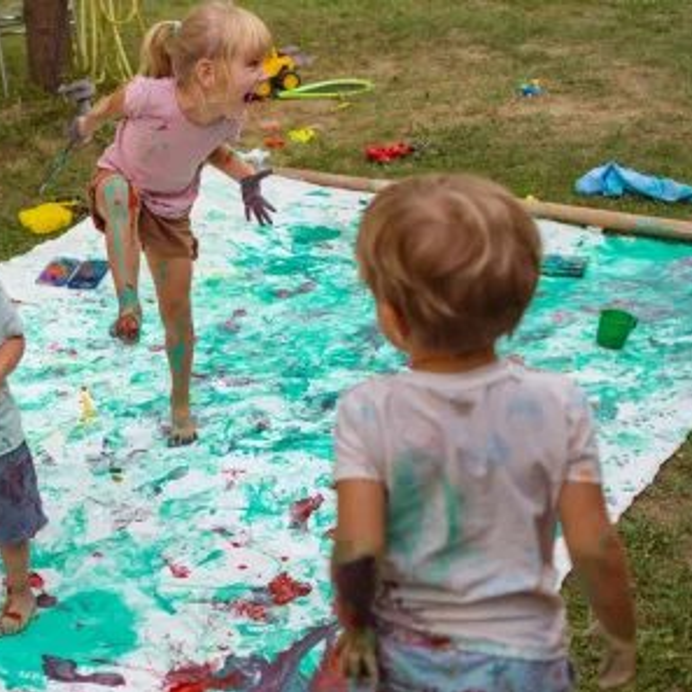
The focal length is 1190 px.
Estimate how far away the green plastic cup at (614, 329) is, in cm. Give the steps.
Edge pixels: (597, 327), (635, 327)
Real span ≈ 15.8 cm
Apparent span = 635 − 597 = 38 px
Distance from the camera = focal length × real span / apparent span = 1190 × 15.8 / 38 = 494.8 cm
